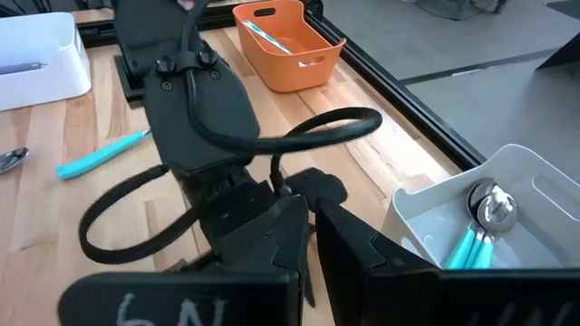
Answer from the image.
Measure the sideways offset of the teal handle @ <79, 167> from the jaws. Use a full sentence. Compared with the fingertips, the teal handle @ <79, 167> sits off to the side by 267 mm left.
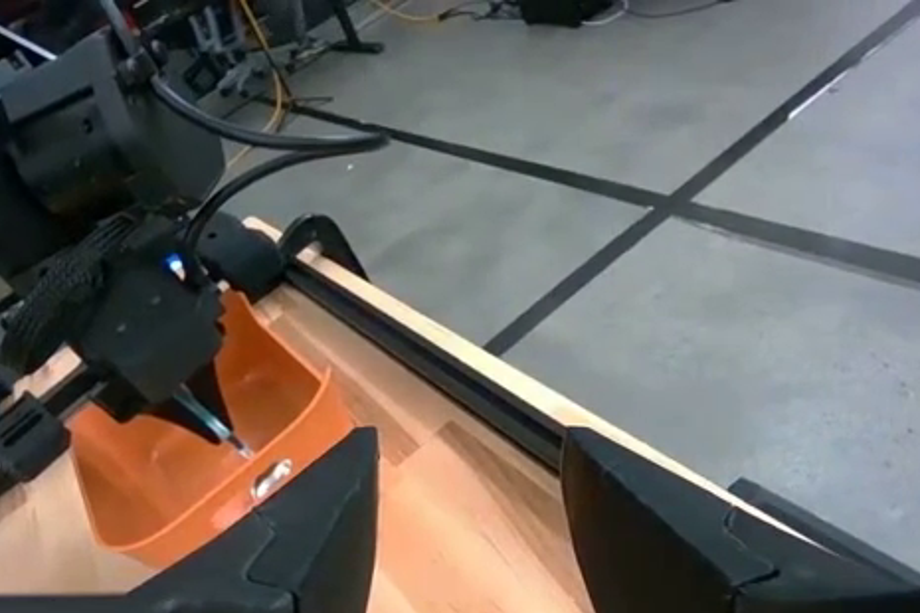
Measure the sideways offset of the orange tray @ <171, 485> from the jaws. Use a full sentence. Compared with the fingertips, the orange tray @ <171, 485> sits off to the side by 186 mm left.
